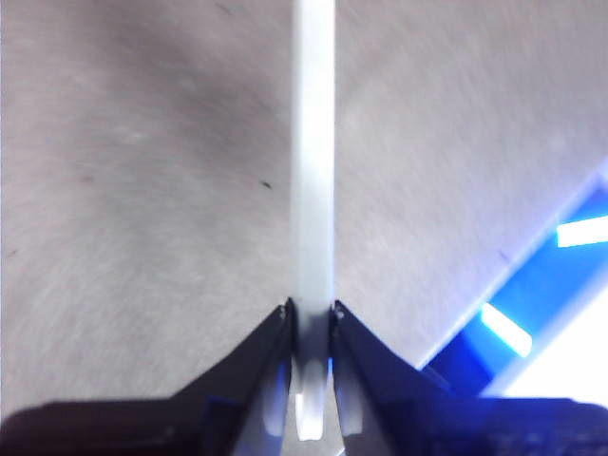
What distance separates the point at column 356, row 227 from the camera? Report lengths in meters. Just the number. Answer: 0.280
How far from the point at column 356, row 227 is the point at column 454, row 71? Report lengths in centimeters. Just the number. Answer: 11.7
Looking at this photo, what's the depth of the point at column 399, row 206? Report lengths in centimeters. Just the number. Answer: 27.8
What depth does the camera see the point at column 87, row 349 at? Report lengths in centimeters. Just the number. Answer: 29.4
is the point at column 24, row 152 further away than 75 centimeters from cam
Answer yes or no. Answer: no
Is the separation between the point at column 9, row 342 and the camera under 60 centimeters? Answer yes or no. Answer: yes
